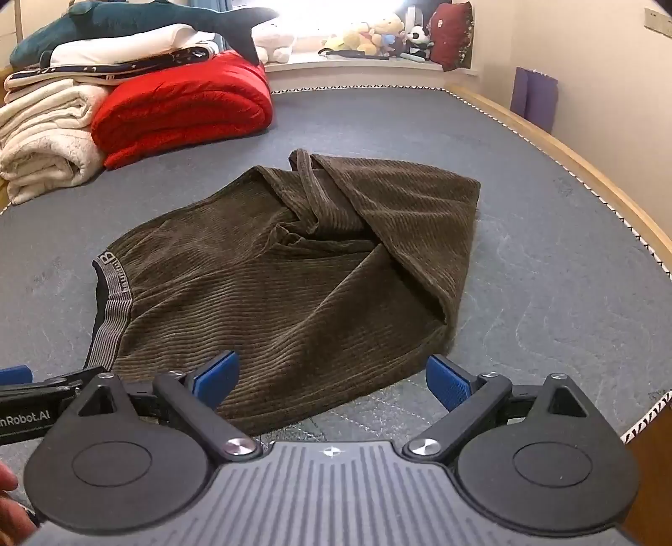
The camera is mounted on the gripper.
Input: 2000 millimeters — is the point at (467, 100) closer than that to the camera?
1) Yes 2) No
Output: 1
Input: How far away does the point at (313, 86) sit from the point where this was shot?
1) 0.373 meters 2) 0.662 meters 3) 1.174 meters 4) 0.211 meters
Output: 3
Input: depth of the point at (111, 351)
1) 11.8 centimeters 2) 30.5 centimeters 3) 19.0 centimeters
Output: 2
